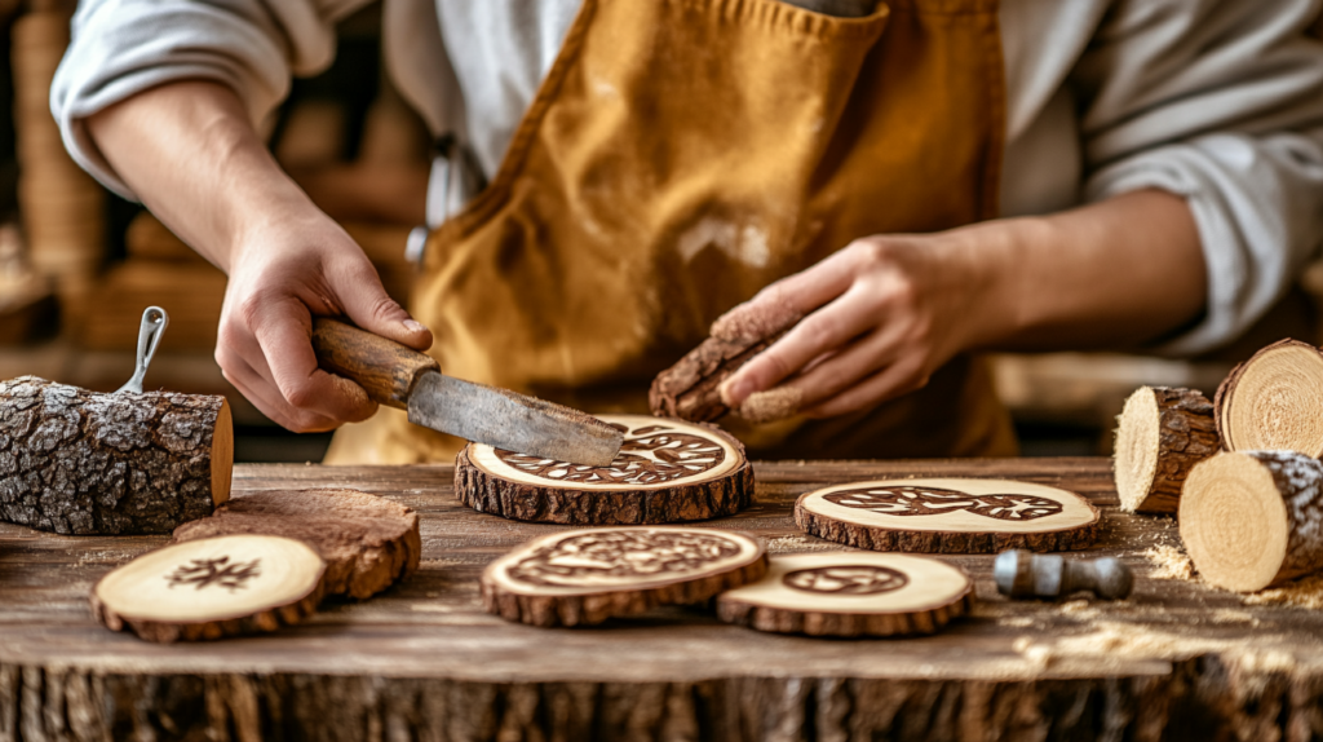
the small metal tool at (1060, 575) len: 7 centimeters
object width the small metal tool at (1060, 575): 2 centimeters
viewer distance to the wood slice with bark edge at (948, 516): 84 centimeters
the small metal tool at (1060, 575) observed depth: 74 centimeters
the small metal tool at (1060, 575) / the wood slice with bark edge at (948, 516) distance: 11 centimeters
